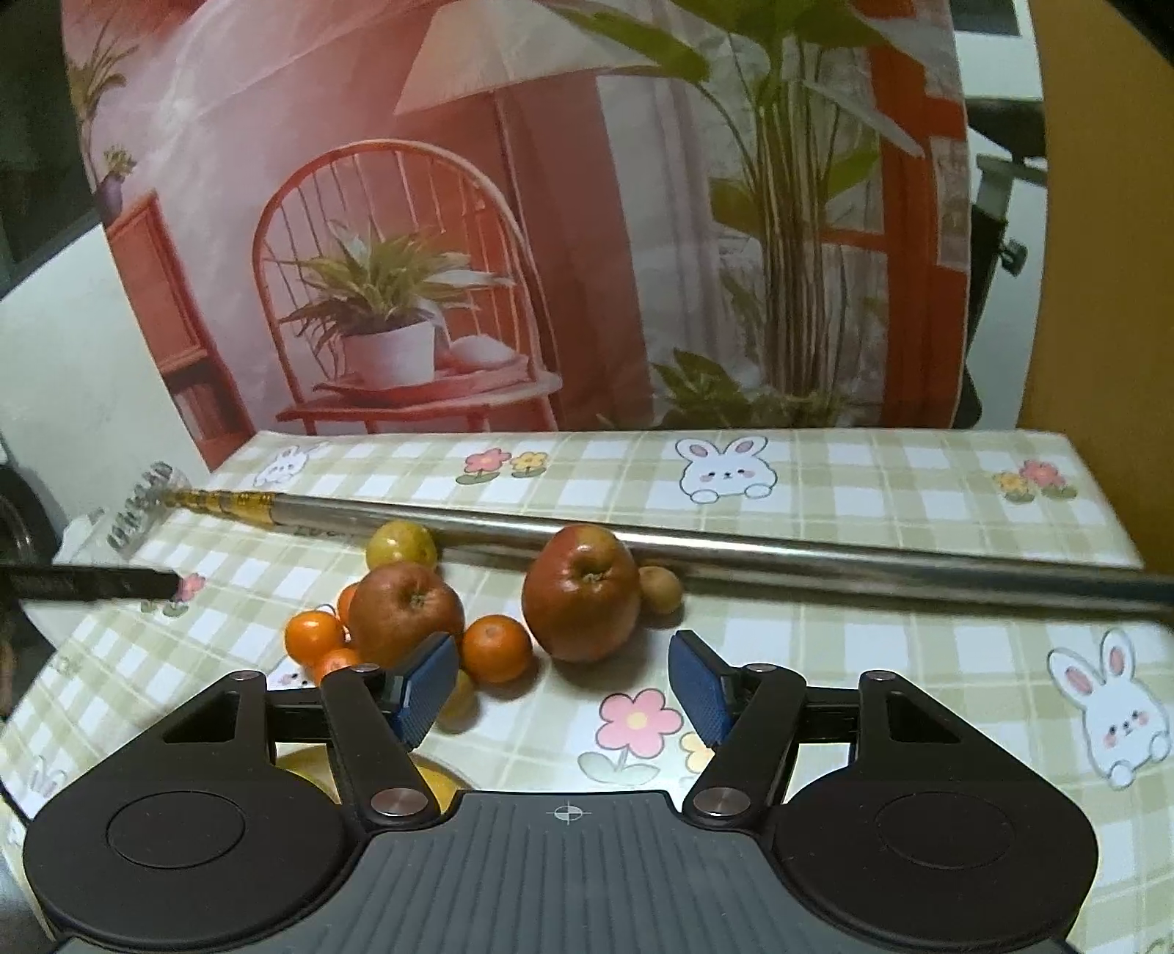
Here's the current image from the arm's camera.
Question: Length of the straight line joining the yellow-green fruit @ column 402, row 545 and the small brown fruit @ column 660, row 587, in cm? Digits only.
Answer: 16.8

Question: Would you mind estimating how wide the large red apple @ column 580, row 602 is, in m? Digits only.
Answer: 0.066

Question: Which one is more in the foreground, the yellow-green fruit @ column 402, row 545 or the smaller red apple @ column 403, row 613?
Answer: smaller red apple

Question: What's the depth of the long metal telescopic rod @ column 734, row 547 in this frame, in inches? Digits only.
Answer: 12.1

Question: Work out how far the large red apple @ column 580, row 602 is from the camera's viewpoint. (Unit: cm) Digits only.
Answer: 26.5

